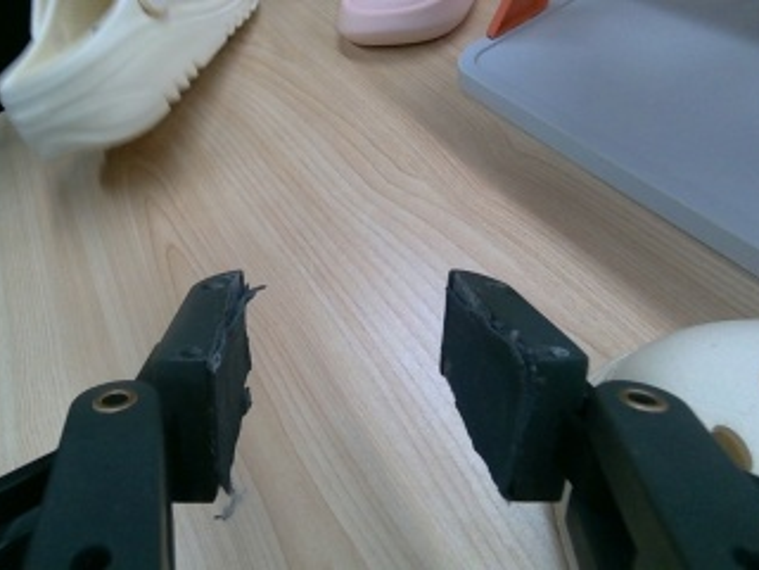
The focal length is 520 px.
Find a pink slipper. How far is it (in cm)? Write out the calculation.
Location: (380, 27)
Edges: (337, 22), (461, 22)
Span in the image = 461 - 337 = 124 px
True span ≈ 7.9 cm
Distance = focal length * true span / span in the image = 520 * 7.9 / 124 = 33.1 cm
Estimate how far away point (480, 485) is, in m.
0.176
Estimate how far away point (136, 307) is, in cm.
26.8
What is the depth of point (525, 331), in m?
0.081
